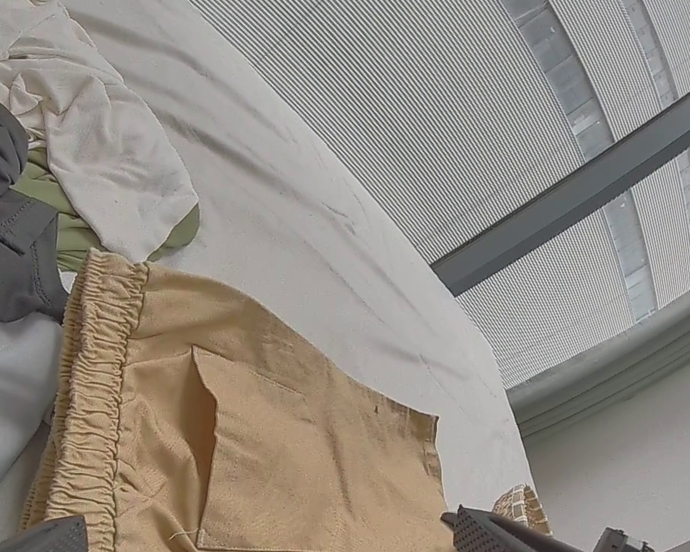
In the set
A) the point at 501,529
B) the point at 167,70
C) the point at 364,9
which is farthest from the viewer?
the point at 364,9

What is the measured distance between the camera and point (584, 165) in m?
1.360

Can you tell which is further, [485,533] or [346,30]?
[346,30]

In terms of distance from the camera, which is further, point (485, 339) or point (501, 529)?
point (485, 339)

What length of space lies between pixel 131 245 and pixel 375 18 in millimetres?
1109

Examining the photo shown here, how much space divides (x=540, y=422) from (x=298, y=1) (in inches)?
78.70

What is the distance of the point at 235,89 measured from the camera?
0.698 meters

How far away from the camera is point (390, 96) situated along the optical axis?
1194mm

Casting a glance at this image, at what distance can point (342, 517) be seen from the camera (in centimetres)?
25.2

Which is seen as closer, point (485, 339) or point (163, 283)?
point (163, 283)

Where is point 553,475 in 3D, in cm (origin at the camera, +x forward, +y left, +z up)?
(173.5, -107.2, -94.1)

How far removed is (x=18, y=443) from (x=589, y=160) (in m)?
1.680

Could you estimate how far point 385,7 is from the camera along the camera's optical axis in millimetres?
1042

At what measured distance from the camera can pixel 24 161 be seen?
191mm

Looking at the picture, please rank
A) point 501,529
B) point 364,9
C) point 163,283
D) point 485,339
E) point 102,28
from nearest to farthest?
point 501,529 < point 163,283 < point 102,28 < point 364,9 < point 485,339

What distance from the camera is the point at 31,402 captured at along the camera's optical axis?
13.7cm

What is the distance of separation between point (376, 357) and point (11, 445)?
17.64 inches

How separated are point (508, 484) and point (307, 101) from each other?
1.162m

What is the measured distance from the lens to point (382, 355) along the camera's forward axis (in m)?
0.550

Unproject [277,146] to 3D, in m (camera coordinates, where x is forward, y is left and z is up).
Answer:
(0.700, 0.116, 0.236)

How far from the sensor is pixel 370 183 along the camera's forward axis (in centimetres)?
134.5

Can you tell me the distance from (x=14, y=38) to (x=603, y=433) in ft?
7.677

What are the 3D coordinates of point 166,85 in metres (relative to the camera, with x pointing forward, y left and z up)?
(0.458, 0.221, 0.256)
